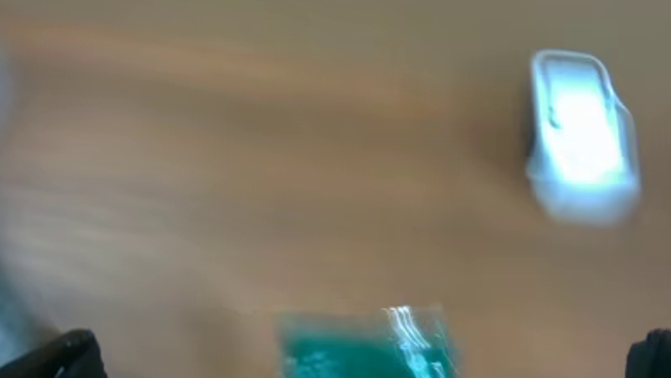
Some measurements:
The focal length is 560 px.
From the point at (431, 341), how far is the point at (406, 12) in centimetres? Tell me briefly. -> Looks like 35.0 centimeters.
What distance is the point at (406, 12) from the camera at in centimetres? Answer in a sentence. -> The camera is 60.1 centimeters from the point at (406, 12).
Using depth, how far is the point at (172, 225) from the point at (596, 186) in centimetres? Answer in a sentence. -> That's roughly 43.0 centimeters.
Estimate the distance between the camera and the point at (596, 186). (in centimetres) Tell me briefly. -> About 56.9 centimeters.
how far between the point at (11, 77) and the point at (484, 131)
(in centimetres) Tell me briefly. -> About 51.3 centimeters.
